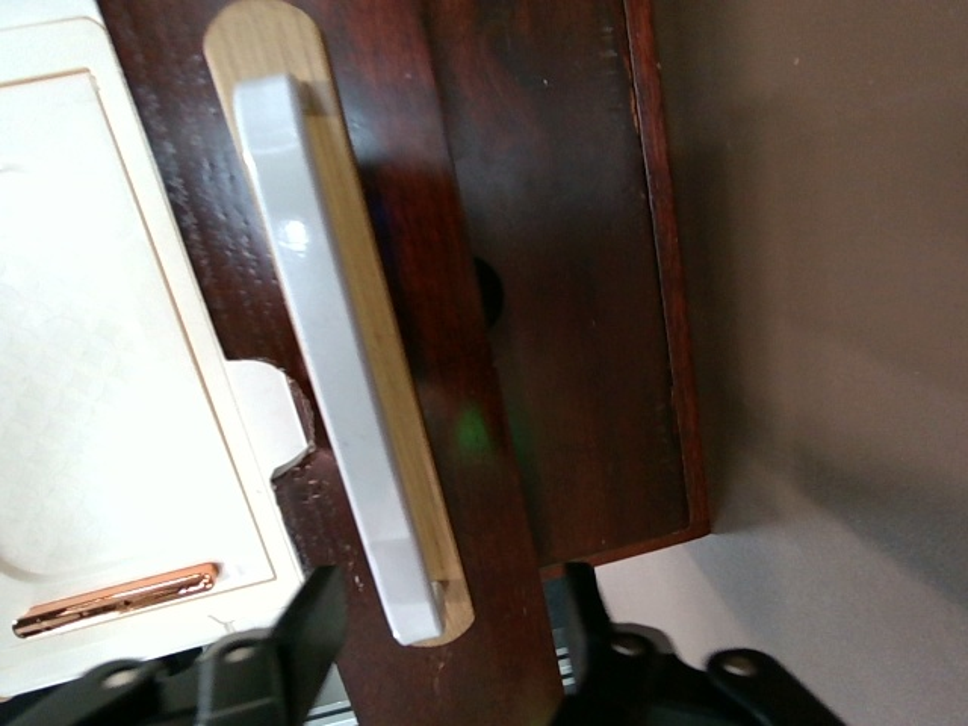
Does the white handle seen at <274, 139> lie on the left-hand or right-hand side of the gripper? left
